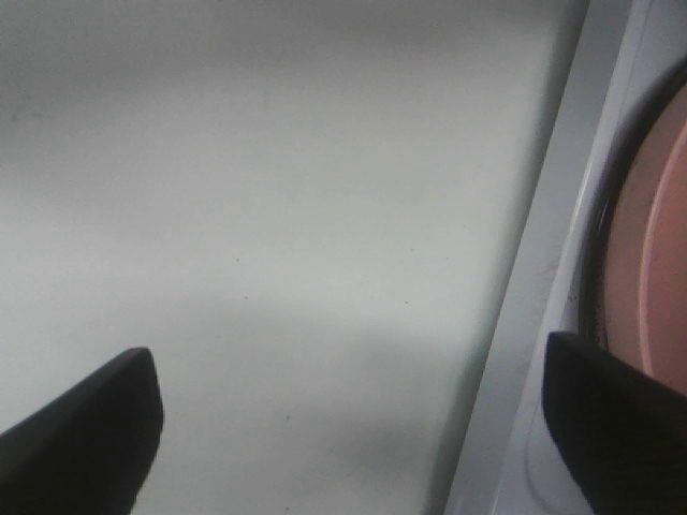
Compute the depth of the surface at (x=289, y=461) in camera coordinates.
[A] 6.6 cm
[B] 22.9 cm
[C] 12.3 cm
[D] 3.5 cm
=> B
Compute the depth of the surface at (x=297, y=171) in camera coordinates.
[A] 22.0 cm
[B] 38.9 cm
[C] 68.5 cm
=> A
Compute the depth of the surface at (x=69, y=363) in camera coordinates.
[A] 91.2 cm
[B] 20.2 cm
[C] 42.9 cm
=> B
Compute the depth of the surface at (x=593, y=250) in camera coordinates.
[A] 20.2 cm
[B] 10.0 cm
=> A
Compute the depth of the surface at (x=149, y=217) in camera coordinates.
[A] 11.0 cm
[B] 20.7 cm
=> B
Compute the depth of the surface at (x=282, y=105) in camera coordinates.
[A] 21.6 cm
[B] 10.7 cm
=> A
I need to know if the surface at (x=268, y=318) is closer than 10 cm to the camera.
[A] No
[B] Yes
=> A
